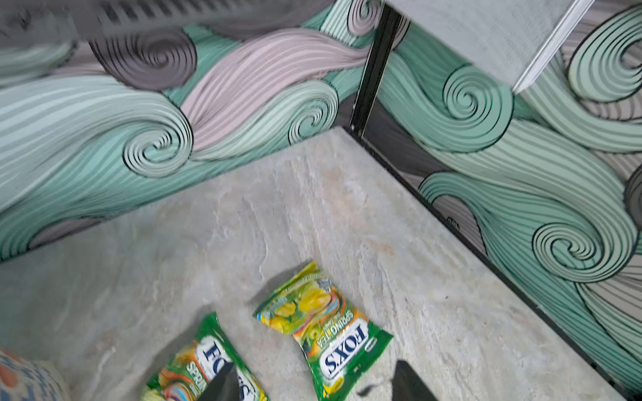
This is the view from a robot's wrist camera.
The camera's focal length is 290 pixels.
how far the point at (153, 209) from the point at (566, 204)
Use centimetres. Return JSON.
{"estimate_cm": 71.1}

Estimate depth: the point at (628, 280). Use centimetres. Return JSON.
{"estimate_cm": 47.2}

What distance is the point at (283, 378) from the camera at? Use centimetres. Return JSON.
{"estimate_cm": 40.0}

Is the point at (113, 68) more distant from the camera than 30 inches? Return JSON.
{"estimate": false}

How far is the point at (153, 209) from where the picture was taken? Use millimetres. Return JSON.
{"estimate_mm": 522}

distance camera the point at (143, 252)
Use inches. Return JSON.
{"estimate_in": 18.5}

